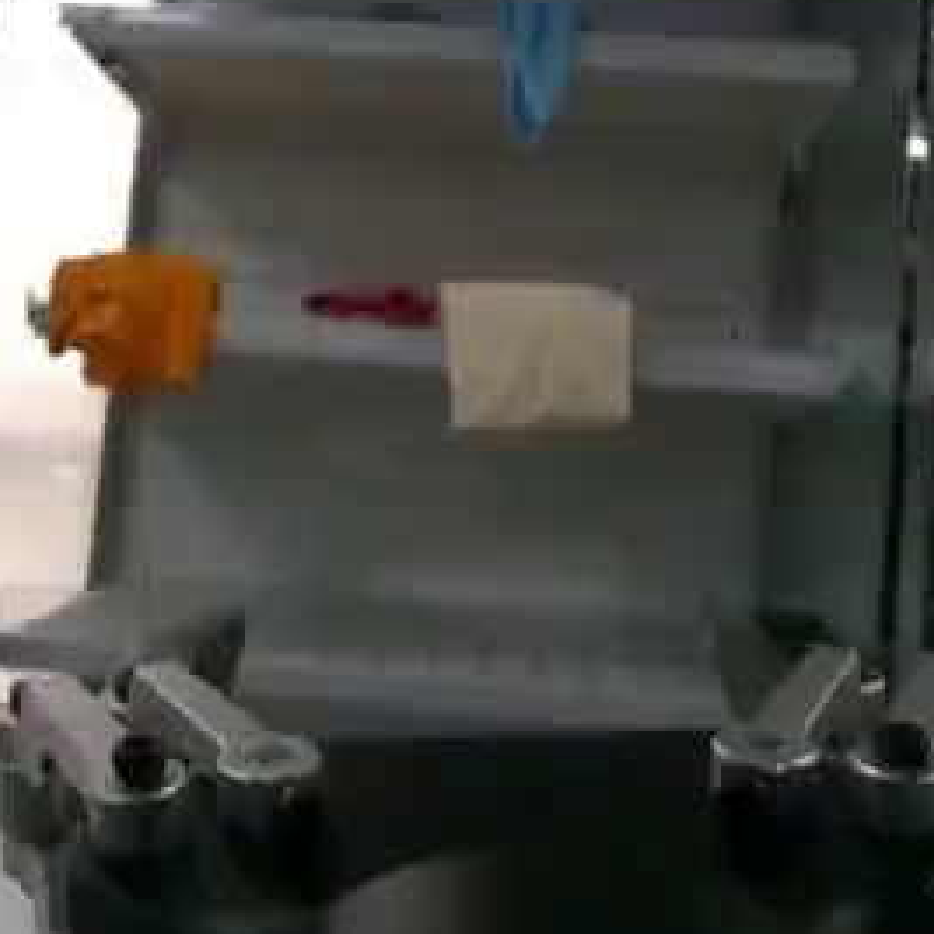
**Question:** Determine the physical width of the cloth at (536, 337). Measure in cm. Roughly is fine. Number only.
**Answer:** 19

